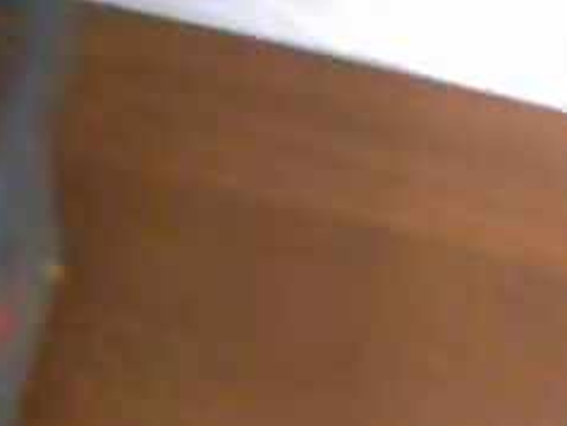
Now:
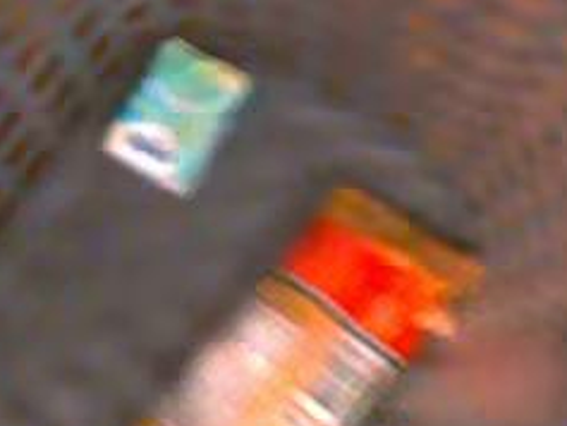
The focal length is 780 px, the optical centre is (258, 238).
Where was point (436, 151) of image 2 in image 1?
hidden
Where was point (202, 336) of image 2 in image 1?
out of view
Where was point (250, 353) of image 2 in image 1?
out of view
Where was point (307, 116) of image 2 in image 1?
out of view
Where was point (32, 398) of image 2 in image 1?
out of view
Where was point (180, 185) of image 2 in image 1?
out of view
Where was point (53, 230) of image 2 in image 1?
out of view
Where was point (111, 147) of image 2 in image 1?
out of view
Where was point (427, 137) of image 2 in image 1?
out of view
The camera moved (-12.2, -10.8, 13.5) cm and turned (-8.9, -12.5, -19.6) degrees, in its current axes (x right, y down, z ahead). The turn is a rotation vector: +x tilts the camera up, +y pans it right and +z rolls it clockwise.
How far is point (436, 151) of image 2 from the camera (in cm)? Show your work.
In image 1: hidden, so can't triangulate
Estimated depth: about 42.0 cm
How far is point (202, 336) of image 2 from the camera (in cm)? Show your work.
In image 1: out of view, so can't triangulate
Estimated depth: about 41.7 cm
